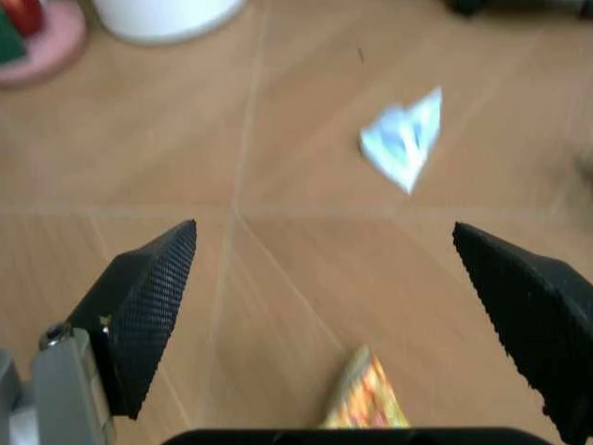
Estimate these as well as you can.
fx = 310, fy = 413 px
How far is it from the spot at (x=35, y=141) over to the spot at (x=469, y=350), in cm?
65.6 cm.
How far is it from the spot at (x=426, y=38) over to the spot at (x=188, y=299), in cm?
54.4 cm.
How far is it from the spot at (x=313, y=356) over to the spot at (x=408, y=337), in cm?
10.0 cm.
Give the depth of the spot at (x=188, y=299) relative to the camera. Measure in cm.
34.5 cm.
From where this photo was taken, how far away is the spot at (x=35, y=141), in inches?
19.0 in.
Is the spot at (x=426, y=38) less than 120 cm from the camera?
Yes.
